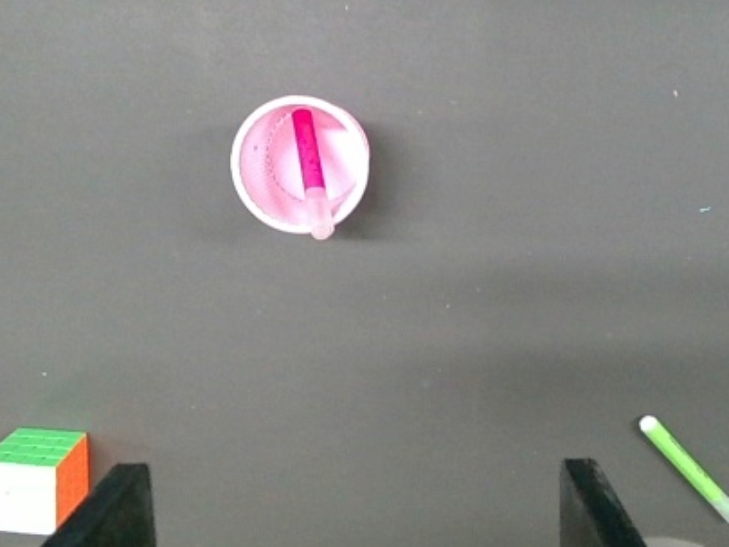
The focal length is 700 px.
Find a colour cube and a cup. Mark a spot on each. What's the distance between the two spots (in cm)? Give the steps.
Colour cube: pixel (36, 479), depth ~ 54.5 cm
Cup: pixel (265, 171), depth ~ 53.2 cm
Difference across the image ~ 30.3 cm
Depth difference = 54.5 - 53.2 = 1.3 cm
Distance = sqrt(difference across the image**2 + depth difference**2) = sqrt(30.3**2 + 1.3**2) = 30.3 cm
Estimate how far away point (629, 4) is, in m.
0.532
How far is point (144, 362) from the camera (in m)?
0.588
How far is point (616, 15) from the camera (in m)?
0.534
